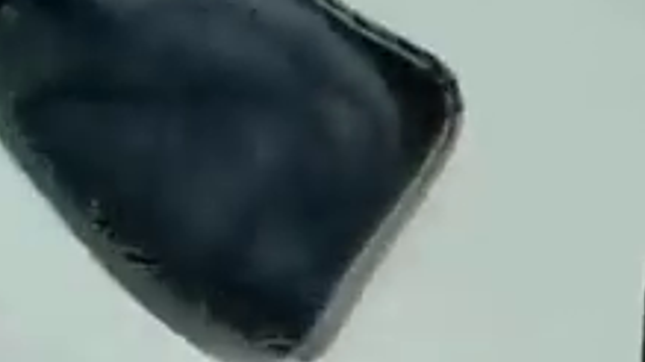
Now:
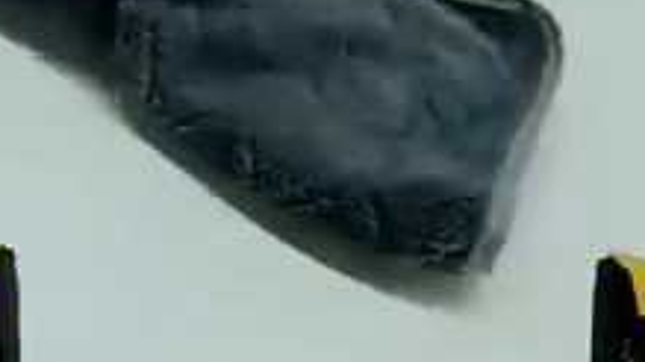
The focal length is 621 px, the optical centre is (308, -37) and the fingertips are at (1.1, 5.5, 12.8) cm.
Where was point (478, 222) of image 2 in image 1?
[316, 307]
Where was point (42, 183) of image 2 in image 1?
out of view
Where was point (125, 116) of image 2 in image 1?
out of view
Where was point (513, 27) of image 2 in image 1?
[417, 86]
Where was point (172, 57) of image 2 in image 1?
[47, 79]
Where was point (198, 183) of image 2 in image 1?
[58, 217]
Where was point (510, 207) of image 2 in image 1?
[350, 298]
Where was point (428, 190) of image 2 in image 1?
[271, 268]
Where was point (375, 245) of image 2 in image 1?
[207, 320]
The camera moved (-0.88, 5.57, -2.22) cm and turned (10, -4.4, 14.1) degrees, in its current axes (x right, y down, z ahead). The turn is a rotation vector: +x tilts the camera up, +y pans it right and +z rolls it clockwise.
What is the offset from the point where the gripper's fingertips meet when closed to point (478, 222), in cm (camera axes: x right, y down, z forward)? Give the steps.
Same point in image 1: (316, 307)
Lens distortion: too large to triangulate
Estimated depth ≈ 16.4 cm
Right of the camera ≈ 4.9 cm
Down from the camera ≈ 7.5 cm
From the fingertips = (right, down, depth) - fingertips = (4.9, 7.5, 16.4) - (1.1, 5.5, 12.8) = (3.8, 2.0, 3.6) cm
Between the fingers? no
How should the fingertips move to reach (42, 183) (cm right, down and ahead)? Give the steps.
Same point in image 1: out of view, so can't triangulate
Estimated depth ≈ 16.1 cm
Right of the camera ≈ -7.7 cm
Down from the camera ≈ 6.4 cm
From the fingertips = (right, down, depth) - fingertips = (-7.7, 6.4, 16.1) - (1.1, 5.5, 12.8) = (-8.8, 0.9, 3.3) cm
Between the fingers? no
